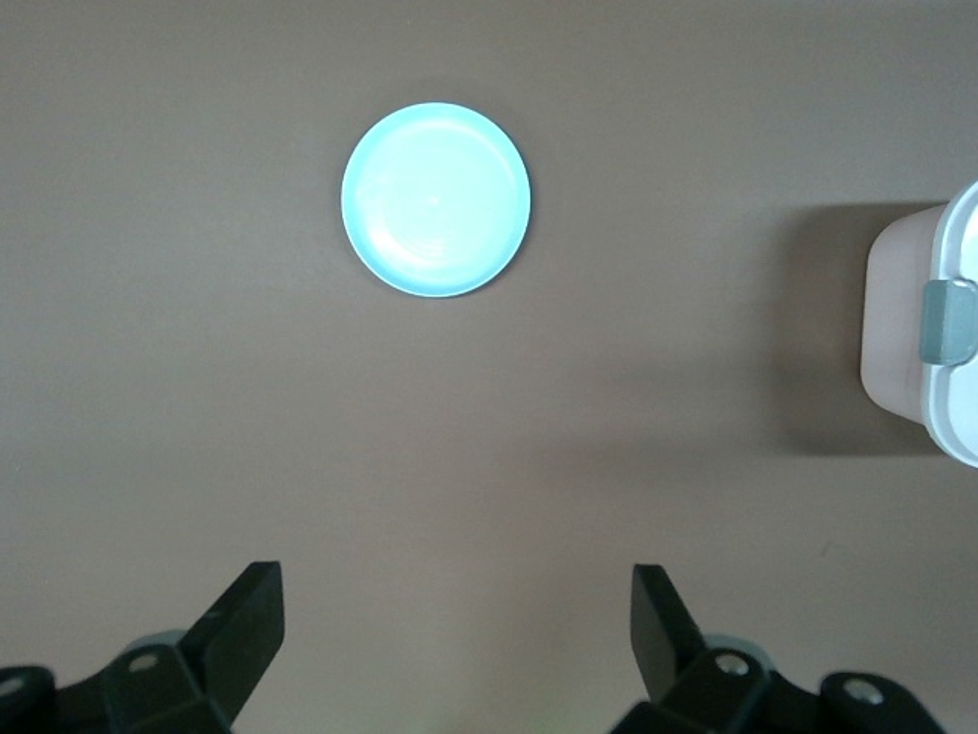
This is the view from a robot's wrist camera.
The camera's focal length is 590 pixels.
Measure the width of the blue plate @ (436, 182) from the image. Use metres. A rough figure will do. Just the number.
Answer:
0.18
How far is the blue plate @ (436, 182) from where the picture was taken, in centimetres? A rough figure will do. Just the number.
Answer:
59
